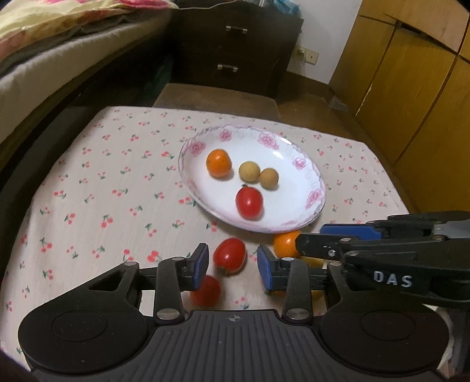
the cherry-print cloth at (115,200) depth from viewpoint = 22.4 centimeters
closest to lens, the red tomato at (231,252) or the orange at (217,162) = the red tomato
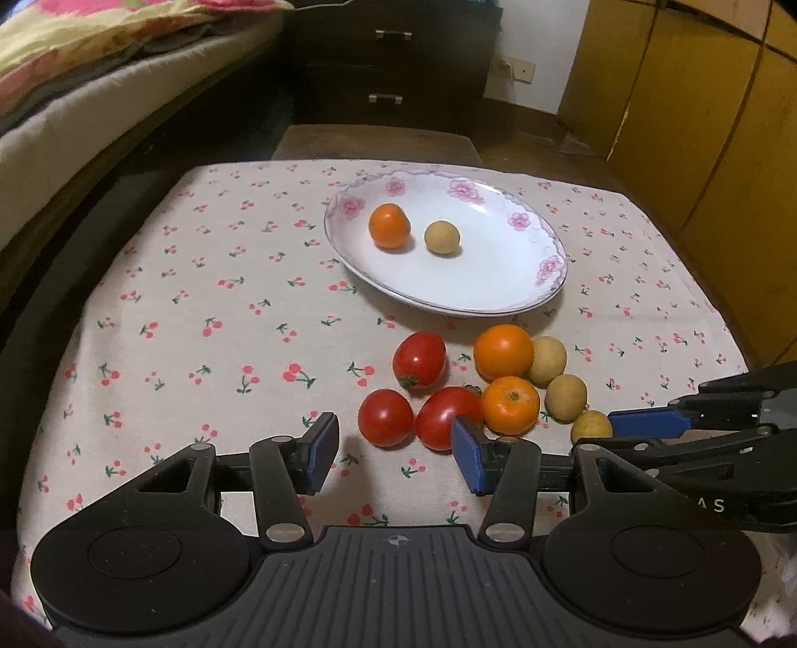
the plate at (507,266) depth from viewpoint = 29.1 centimeters
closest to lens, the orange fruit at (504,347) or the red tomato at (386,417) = the red tomato
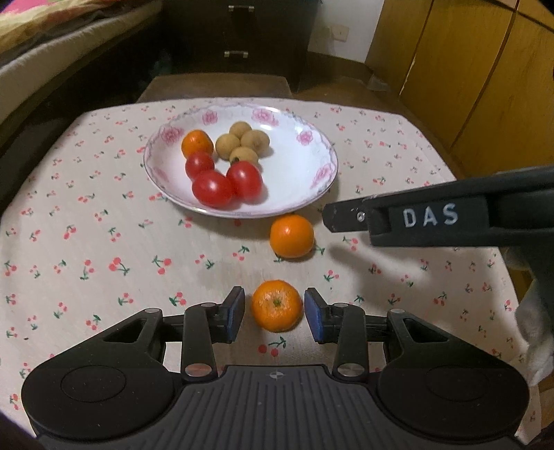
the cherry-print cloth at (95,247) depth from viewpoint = 18.0 centimeters
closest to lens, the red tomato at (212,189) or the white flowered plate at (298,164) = the red tomato
